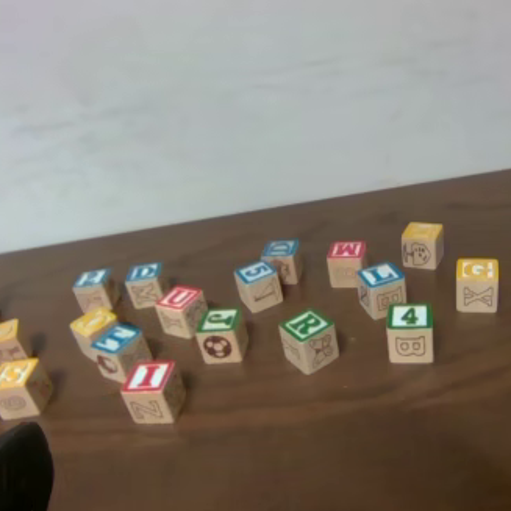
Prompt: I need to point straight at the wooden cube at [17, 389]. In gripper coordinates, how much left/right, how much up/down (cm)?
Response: Move the gripper 19.8 centimetres left and 14.7 centimetres down.

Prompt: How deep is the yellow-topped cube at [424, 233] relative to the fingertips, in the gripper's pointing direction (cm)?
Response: 35.1 centimetres.

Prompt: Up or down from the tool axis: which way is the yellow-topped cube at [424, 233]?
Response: Move down.

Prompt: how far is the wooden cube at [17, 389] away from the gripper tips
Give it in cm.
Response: 32.8 centimetres, roughly.

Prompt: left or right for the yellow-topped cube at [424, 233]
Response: I'd say right.

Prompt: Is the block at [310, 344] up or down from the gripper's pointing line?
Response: In gripper coordinates, the vertical direction toward the block at [310, 344] is down.

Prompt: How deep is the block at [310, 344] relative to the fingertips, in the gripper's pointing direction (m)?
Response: 0.226 metres more.

